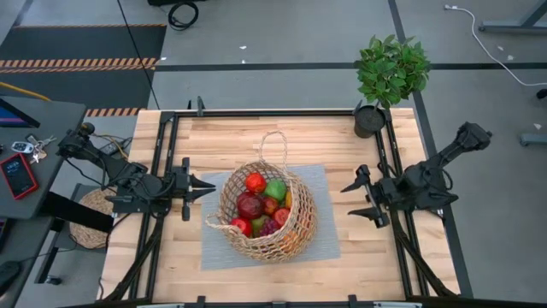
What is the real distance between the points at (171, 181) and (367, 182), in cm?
55.7
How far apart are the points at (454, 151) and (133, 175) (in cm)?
89.0
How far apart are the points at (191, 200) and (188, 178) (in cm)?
6.8
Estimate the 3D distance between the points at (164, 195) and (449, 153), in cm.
83.3
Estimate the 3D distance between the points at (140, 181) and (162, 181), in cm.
9.1
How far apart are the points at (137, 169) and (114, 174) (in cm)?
5.6
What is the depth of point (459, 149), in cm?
79.6
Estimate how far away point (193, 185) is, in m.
0.822
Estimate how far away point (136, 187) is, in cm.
67.2
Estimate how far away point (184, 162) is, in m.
0.801
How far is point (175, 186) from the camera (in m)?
0.718
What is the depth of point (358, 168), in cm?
80.9
